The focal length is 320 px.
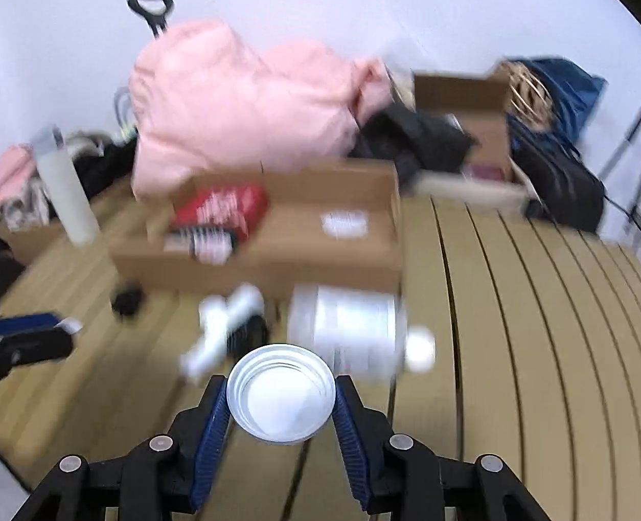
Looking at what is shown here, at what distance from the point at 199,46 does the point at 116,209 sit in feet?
1.216

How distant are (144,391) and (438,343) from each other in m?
0.264

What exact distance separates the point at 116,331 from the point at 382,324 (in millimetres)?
274

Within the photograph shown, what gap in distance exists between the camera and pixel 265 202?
43.0cm

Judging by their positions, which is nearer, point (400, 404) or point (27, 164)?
point (400, 404)

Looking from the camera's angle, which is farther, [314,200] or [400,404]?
[314,200]

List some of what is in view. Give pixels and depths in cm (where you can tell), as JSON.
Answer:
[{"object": "red packet", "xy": [222, 208], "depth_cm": 40.1}, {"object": "open cardboard box", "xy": [327, 256], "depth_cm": 25.2}, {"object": "round screw lid", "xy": [281, 399]}, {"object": "slatted wooden table", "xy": [542, 313], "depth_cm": 28.0}, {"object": "pink duvet", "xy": [246, 104], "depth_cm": 42.7}, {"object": "white jug", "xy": [344, 331], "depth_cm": 19.8}]

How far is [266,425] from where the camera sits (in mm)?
101

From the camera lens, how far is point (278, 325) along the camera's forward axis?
28.3cm

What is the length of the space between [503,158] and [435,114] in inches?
6.46

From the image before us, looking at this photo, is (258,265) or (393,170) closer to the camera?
(258,265)

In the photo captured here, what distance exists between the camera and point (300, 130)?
0.441m

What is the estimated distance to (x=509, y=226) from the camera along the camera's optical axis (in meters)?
0.412

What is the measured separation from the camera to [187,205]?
0.441m

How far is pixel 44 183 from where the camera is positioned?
35.8cm

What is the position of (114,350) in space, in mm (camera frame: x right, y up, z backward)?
(-210, -88, -261)

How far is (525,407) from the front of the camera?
20.1cm

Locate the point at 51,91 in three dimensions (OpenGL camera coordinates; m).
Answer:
(-1.125, 0.818, -0.850)
